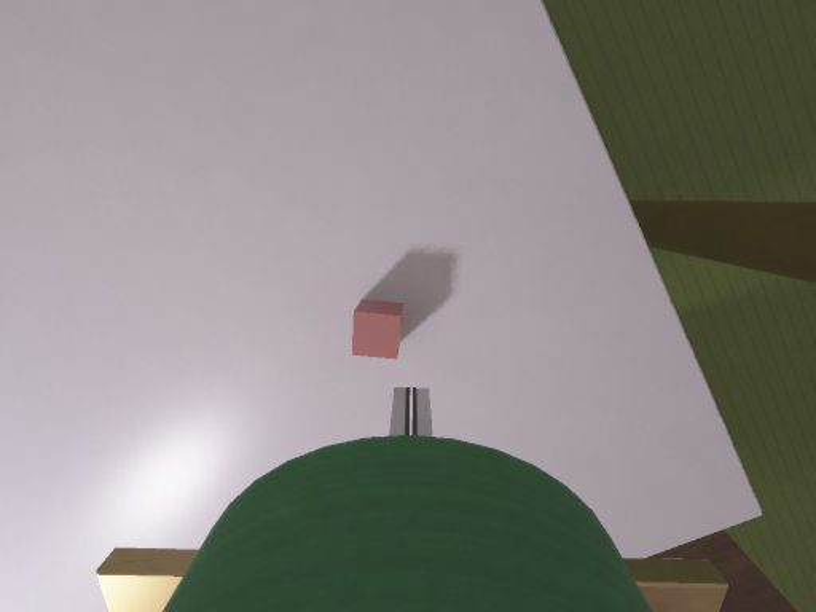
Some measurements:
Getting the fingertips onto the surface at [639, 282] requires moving 16 cm right, 2 cm up and 14 cm forward.
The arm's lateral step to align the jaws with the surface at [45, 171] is 26 cm left.
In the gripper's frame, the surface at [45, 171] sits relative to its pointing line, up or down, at 9 cm up.
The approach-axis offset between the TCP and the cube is 12 cm.
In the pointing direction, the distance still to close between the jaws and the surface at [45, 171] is 16 cm.
